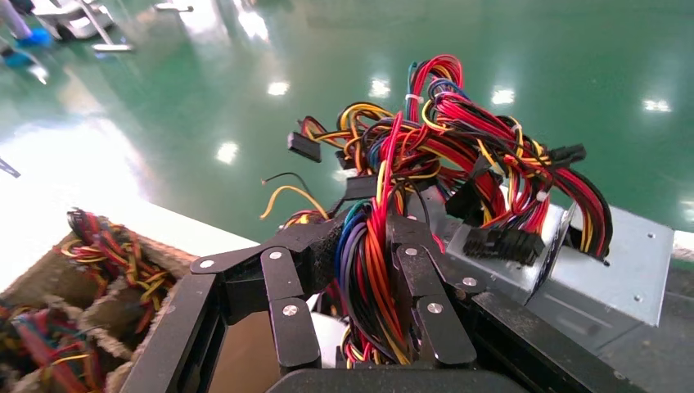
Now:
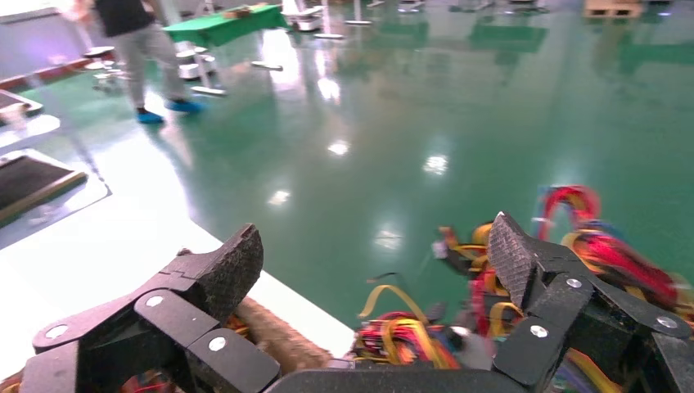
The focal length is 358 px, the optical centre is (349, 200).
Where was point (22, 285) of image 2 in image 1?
out of view
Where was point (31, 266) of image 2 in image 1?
out of view
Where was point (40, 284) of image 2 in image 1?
out of view
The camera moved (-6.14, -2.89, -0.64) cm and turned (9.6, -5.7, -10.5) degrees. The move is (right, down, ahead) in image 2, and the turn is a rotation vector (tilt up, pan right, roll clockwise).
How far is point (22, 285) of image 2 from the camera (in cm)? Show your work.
Same point in image 1: out of view, so can't triangulate
Depth ≈ 82.6 cm
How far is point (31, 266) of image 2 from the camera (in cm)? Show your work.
Same point in image 1: out of view, so can't triangulate
Depth ≈ 87.5 cm
